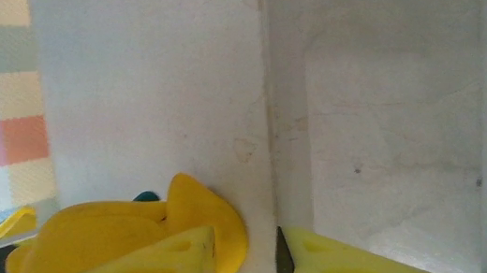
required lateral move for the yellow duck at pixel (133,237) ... left
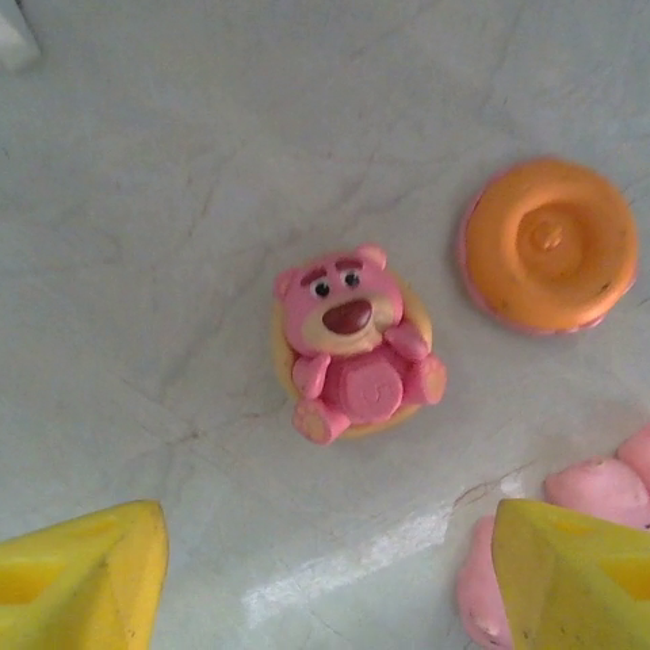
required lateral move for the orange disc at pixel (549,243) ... right
